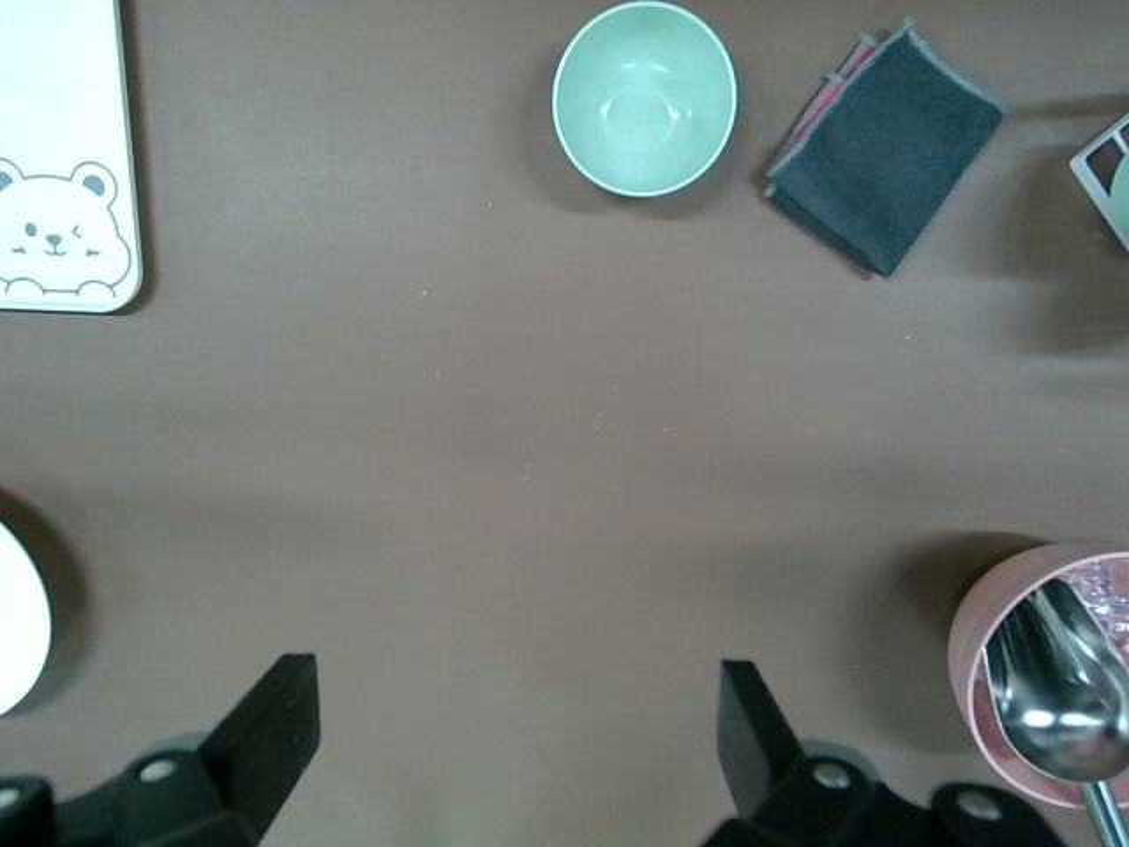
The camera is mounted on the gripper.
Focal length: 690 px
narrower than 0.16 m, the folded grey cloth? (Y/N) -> Y.
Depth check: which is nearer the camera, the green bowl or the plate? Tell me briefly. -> The green bowl is nearer the lens.
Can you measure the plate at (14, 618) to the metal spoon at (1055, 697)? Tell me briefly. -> Close to 0.825 m.
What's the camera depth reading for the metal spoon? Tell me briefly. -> 0.501 m, roughly.
